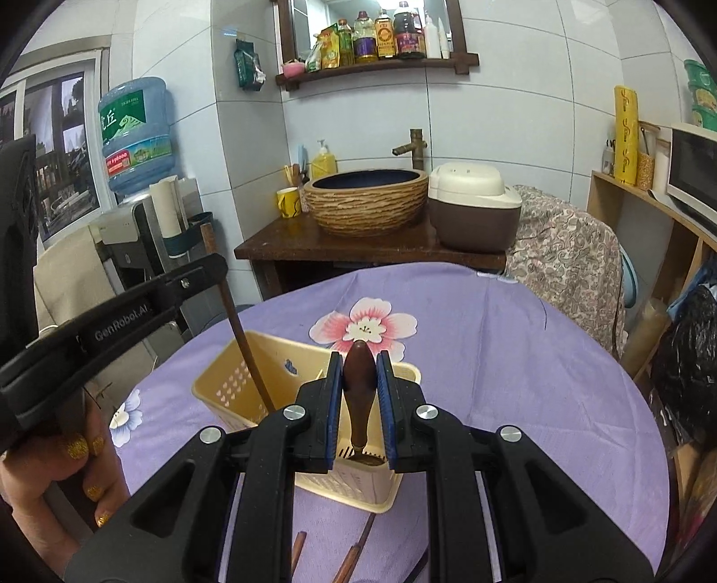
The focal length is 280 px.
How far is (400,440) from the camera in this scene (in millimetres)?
67

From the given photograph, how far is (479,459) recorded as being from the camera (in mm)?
61

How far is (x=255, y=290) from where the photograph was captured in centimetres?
97.5

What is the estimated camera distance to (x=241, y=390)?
0.20 metres

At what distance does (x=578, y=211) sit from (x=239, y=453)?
2.591 feet

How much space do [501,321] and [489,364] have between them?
3.57 inches

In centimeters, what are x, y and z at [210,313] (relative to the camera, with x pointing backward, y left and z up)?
(-93.8, 56.3, -9.0)

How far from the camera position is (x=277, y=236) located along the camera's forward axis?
2.821 feet

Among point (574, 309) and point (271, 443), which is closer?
point (271, 443)

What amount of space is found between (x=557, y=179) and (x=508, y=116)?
1.025 feet

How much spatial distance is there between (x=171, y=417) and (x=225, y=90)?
0.90 metres

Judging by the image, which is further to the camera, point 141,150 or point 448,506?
point 141,150

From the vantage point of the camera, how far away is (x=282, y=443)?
0.06 m

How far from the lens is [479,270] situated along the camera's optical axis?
640 mm

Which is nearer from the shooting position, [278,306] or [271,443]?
[271,443]

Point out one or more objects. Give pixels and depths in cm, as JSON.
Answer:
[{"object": "cream basket", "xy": [233, 385], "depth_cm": 19.5}, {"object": "purple cloth", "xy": [493, 381], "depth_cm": 30.7}]

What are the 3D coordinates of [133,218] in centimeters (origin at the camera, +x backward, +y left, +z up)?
(-56.9, 64.0, 20.3)

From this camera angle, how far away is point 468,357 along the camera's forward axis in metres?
0.35
